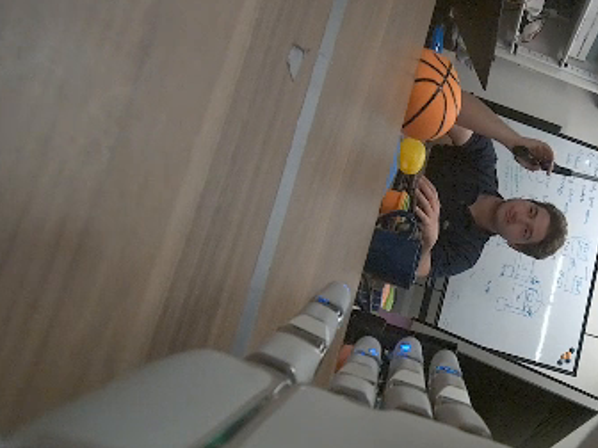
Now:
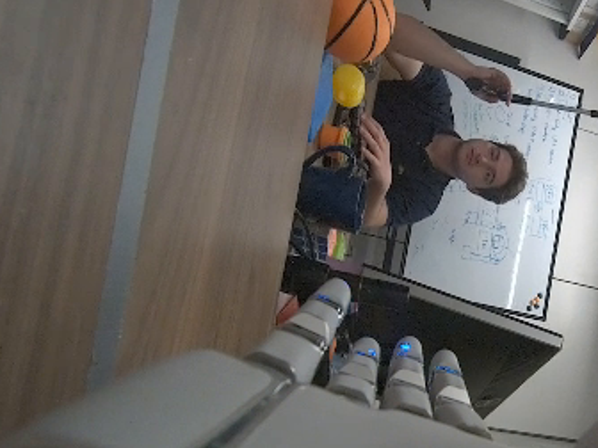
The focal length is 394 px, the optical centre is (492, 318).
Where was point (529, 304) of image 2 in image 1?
[560, 359]
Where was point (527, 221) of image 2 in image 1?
[560, 276]
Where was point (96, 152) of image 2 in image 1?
[246, 242]
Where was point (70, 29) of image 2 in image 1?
[247, 154]
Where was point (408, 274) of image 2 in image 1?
[443, 323]
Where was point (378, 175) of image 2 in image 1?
[426, 231]
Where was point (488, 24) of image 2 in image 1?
[532, 94]
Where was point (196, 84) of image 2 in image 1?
[313, 178]
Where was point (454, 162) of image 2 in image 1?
[494, 219]
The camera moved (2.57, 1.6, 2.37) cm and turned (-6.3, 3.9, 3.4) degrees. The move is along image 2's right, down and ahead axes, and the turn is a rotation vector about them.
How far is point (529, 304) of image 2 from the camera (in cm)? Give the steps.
In image 1: (560, 359)
Lens distortion: small
With the camera's turn undone = (560, 359) rotated by (6.3, -3.9, -3.4) degrees = (533, 312)
Parallax in y = 312 − 304 = 8 px, too small to triangulate
Depth ≈ 207.8 cm
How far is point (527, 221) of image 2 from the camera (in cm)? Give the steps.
In image 1: (560, 276)
Lens distortion: small, but non-square pixels can throw off triangulation
Depth ≈ 206.8 cm
